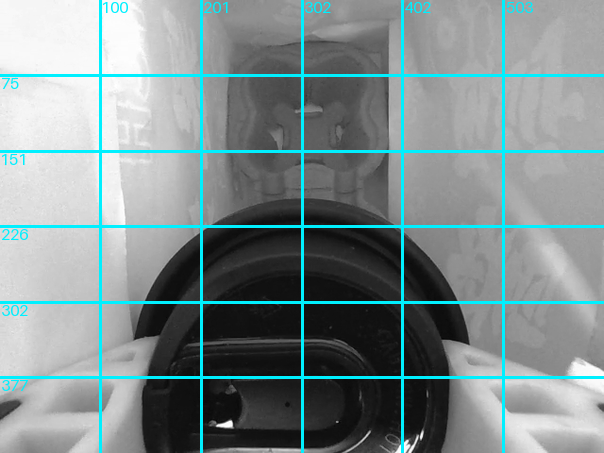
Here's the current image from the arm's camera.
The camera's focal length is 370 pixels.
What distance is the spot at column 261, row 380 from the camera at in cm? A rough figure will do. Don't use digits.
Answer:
eight centimetres
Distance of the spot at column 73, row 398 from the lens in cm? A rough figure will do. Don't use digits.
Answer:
seven centimetres
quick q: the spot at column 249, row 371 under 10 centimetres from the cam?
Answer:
yes
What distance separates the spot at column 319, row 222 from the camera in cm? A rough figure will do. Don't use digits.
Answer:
nine centimetres
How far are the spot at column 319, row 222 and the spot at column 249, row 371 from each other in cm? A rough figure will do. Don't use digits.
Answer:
four centimetres
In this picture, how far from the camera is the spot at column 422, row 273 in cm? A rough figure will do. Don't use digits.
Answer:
nine centimetres
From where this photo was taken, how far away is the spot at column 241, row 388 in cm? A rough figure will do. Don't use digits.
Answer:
eight centimetres
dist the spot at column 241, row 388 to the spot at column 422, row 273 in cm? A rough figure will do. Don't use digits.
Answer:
five centimetres
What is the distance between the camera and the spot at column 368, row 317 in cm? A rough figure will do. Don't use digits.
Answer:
eight centimetres
